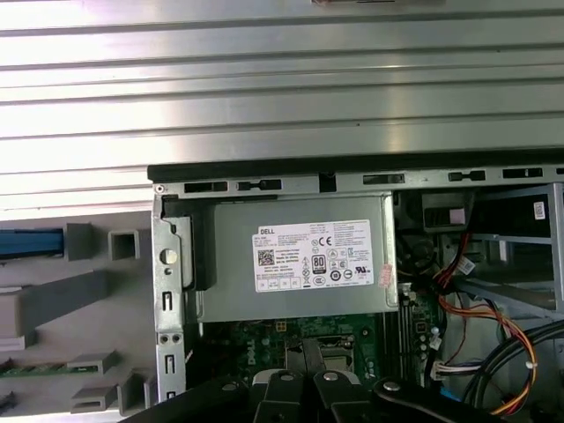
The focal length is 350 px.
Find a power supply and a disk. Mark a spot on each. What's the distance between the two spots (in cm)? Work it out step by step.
Power supply: pixel (300, 256), depth ≈ 22.7 cm
Disk: pixel (31, 243), depth ≈ 29.6 cm
Difference across the image ≈ 22.8 cm
Depth difference = 29.6 - 22.7 = 6.9 cm
Straight-line distance = √(difference across the image² + depth difference²) = √(22.8² + 6.9²) = 23.8 cm
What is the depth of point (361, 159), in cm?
21.8
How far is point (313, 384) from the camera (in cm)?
11.6
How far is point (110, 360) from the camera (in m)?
0.36
